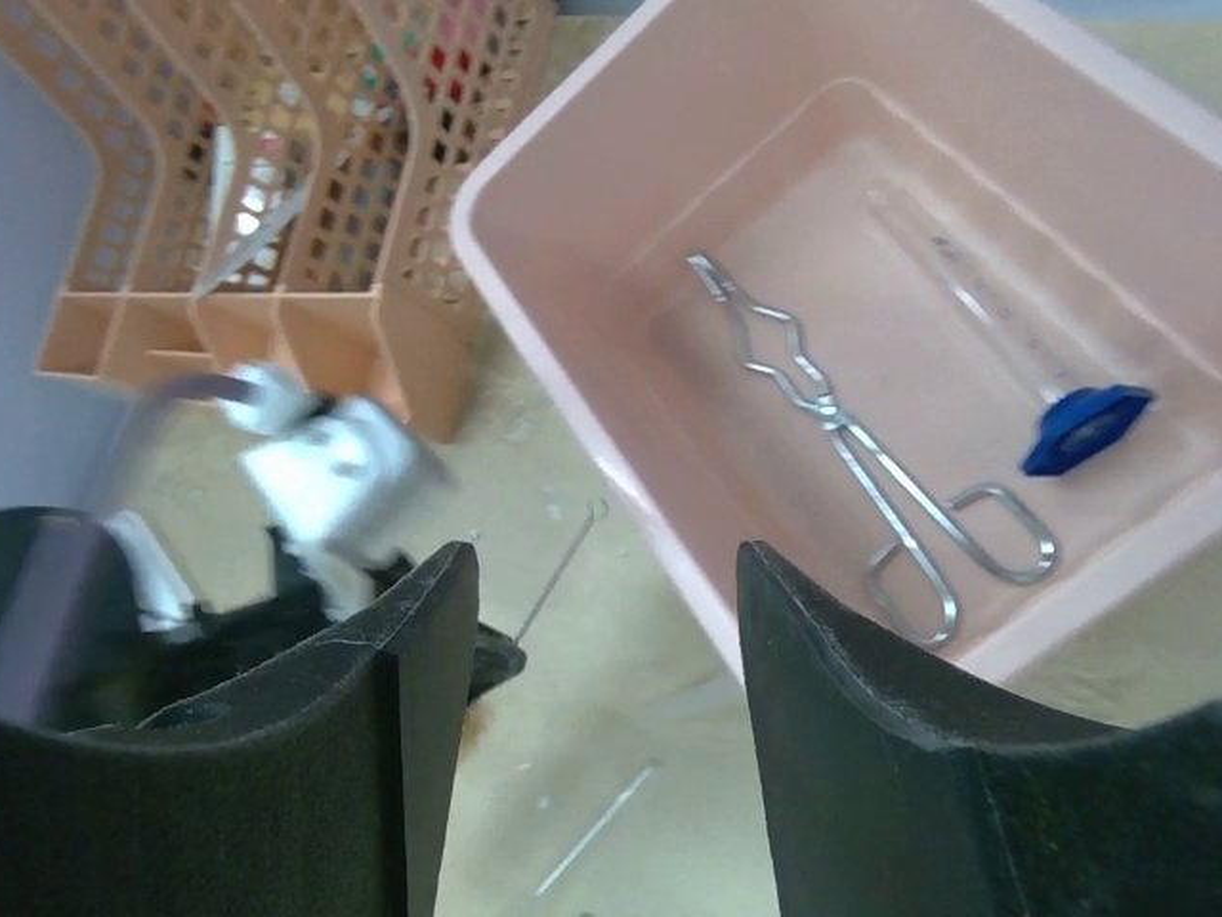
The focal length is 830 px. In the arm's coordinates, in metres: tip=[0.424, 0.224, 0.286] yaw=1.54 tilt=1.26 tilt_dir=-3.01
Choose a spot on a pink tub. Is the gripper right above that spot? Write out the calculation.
Pink tub: at (1209, 285)
Spot straight below the gripper: (886, 671)
Error right in the image ≈ 0.135 m
Error up in the image ≈ 0.114 m
Image right, in the arm's axes = (cos(yaw), sin(yaw)) = (cos(1.54), sin(1.54)) = (0.031, 1.000)
Image up, in the arm's axes = (-sin(yaw), cos(yaw)) = (-1.000, 0.031)
Move = error right * image right + error up * image up = 0.135 * (0.031, 1.000) + 0.114 * (-1.000, 0.031) = (-0.110, 0.139) m
New position = tip + move = (0.424, 0.224) + (-0.110, 0.139) = (0.314, 0.363) m
Distance to move = sqrt((-0.110)^2 + 0.139^2) = 0.177 m
Lined up (within 0.02 m)? 0.177 >= 0.02, so no
